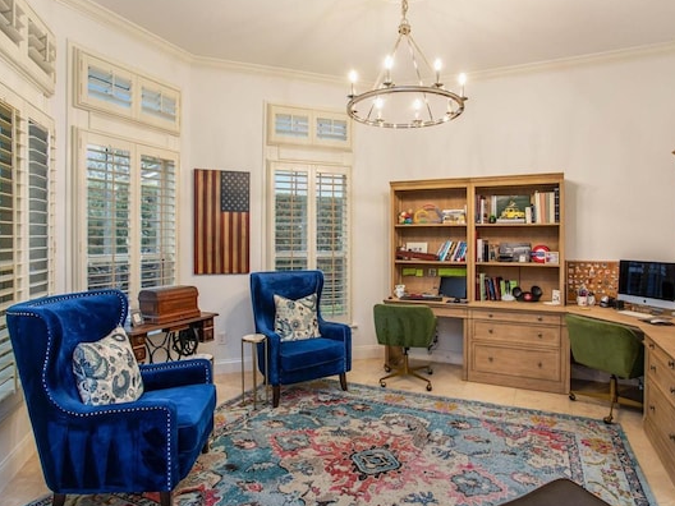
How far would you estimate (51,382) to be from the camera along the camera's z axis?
7.03 ft

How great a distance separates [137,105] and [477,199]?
3367 mm

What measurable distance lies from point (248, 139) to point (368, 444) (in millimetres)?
3256

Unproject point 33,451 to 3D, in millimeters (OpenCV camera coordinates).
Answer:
(-2024, 1332, 2956)

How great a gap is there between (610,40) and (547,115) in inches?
32.0

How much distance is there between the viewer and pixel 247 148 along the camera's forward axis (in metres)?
4.59

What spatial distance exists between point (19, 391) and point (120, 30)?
2.96 metres

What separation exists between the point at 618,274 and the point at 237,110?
419 centimetres

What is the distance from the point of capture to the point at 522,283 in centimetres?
434

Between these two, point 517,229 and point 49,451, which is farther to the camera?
point 517,229

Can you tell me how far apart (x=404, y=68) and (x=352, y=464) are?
3.81m

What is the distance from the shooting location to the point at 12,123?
2611mm

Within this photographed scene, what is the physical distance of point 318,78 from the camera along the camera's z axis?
4.74m

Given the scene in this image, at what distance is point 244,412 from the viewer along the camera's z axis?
3.52 metres

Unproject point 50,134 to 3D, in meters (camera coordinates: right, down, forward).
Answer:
(-2.05, -0.85, 3.16)

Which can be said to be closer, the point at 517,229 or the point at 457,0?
the point at 457,0

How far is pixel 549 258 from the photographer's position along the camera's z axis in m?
4.08

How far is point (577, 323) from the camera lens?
3324 mm

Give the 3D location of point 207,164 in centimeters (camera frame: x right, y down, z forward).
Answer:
(-134, -93, 449)

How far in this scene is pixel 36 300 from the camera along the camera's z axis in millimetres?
2354

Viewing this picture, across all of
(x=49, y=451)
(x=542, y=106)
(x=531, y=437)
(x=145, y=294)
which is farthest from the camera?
(x=542, y=106)

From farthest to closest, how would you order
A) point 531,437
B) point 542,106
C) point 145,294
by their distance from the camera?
point 542,106, point 145,294, point 531,437

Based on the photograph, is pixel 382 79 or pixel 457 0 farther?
pixel 382 79
